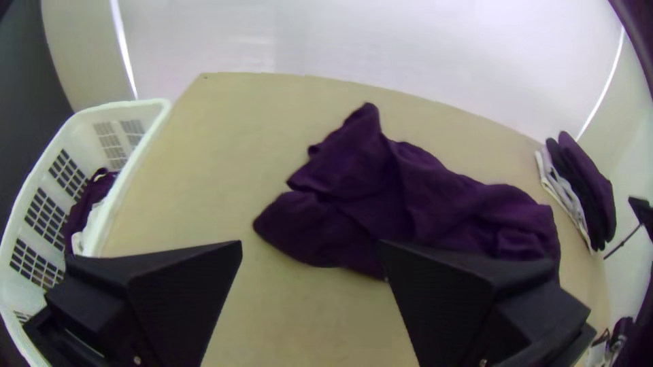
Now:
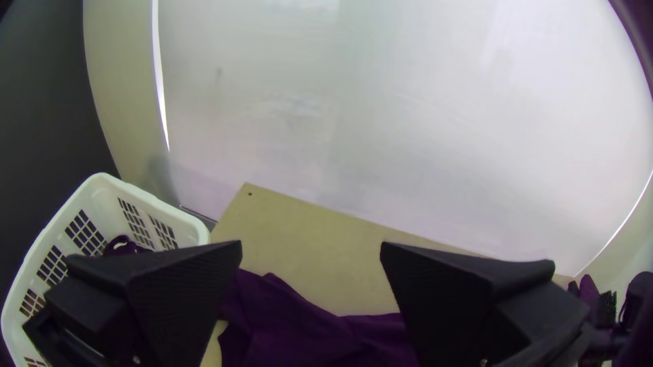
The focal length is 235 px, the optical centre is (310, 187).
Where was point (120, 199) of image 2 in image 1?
[95, 125]
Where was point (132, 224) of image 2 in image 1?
[107, 148]
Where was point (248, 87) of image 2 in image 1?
[196, 6]
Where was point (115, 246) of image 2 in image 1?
[95, 179]
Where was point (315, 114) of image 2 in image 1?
[254, 10]
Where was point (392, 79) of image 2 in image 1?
out of view
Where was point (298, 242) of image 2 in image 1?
[249, 94]
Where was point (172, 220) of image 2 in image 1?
[140, 110]
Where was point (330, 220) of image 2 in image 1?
[277, 79]
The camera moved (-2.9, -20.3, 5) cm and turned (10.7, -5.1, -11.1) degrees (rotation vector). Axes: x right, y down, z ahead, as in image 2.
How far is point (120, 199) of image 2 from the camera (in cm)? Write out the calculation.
In image 1: (95, 125)
Lens distortion: too large to triangulate
Depth by eye ≈ 41.2 cm
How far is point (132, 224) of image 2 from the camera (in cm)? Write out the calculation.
In image 1: (107, 148)
Lens distortion: too large to triangulate
Depth by eye ≈ 46.0 cm
